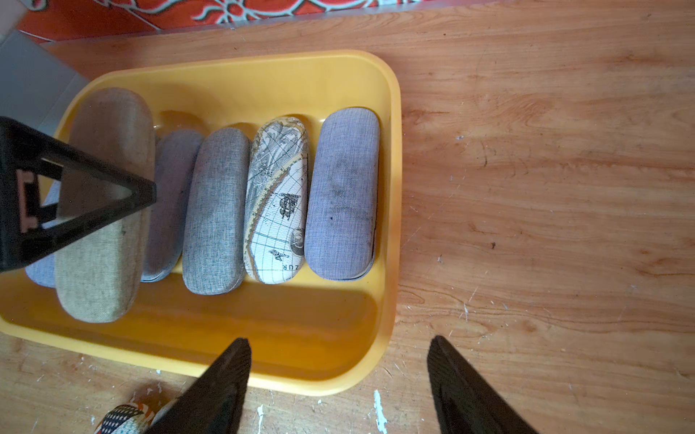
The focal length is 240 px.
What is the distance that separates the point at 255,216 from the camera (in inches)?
8.83

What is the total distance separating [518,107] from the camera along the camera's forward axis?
0.810ft

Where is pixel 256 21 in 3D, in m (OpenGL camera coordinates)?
(-0.128, 0.271, -0.370)

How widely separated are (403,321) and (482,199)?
0.13 meters

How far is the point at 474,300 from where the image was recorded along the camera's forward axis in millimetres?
206

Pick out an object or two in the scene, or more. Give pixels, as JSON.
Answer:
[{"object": "tan glasses case", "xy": [101, 271]}]

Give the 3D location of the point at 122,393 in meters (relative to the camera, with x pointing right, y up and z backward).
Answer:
(-0.218, -0.168, -0.242)

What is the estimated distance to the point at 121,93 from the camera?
183mm

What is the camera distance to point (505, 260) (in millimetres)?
210

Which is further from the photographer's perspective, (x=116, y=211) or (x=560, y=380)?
(x=560, y=380)

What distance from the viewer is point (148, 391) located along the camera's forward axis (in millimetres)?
238

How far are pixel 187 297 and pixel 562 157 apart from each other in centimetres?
38.8

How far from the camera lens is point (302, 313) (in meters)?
0.23

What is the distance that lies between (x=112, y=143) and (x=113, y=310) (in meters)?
0.11

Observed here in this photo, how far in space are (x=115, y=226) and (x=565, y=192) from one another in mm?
351

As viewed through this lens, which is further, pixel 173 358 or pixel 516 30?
pixel 516 30

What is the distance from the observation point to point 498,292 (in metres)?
0.20

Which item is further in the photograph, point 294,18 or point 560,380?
point 294,18
